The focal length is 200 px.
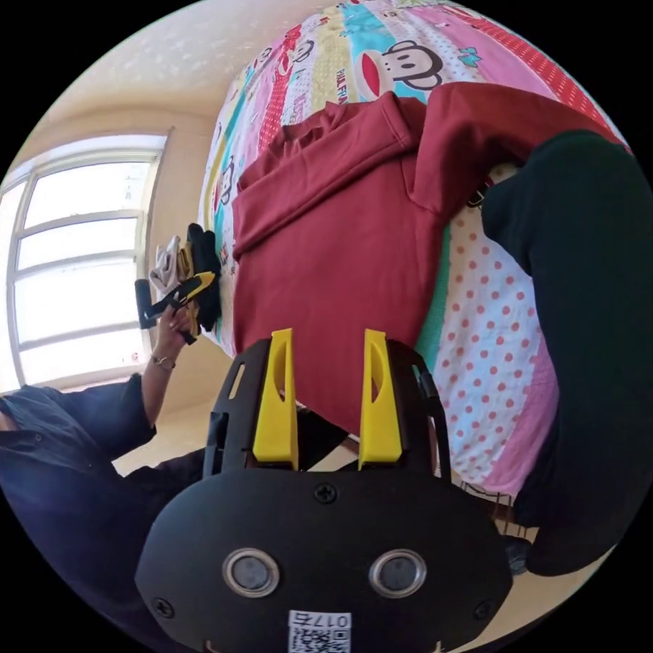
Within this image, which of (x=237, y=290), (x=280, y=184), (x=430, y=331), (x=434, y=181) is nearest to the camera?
(x=434, y=181)

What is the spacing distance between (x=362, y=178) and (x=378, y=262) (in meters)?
0.110

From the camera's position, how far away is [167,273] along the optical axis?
465mm

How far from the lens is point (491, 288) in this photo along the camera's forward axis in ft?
0.478

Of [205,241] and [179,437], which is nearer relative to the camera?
[205,241]

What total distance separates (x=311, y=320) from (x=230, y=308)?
34.9 cm

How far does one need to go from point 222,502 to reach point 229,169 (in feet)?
2.540

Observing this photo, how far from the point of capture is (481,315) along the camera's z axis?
154 mm

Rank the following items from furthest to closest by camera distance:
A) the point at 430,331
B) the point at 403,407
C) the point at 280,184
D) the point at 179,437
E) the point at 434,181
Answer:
the point at 179,437, the point at 280,184, the point at 430,331, the point at 434,181, the point at 403,407

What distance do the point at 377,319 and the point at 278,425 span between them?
17.5cm

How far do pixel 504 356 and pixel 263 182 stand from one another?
0.445 metres

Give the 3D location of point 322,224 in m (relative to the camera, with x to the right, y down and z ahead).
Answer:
(-0.005, -0.137, 0.253)

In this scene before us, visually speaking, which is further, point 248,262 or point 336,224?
point 248,262

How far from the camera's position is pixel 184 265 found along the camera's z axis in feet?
1.712

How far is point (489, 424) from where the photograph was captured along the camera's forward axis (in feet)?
0.459

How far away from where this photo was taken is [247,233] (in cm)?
36.7

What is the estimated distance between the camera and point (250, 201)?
1.128 feet

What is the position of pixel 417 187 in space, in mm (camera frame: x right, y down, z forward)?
(86, -132, 153)

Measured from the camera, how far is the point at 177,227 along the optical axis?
91.9 centimetres

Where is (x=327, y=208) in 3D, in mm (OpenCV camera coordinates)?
(2, -157, 243)

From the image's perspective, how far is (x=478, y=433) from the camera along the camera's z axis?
146 millimetres

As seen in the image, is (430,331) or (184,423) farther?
(184,423)

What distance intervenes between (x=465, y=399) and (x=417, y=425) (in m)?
0.145
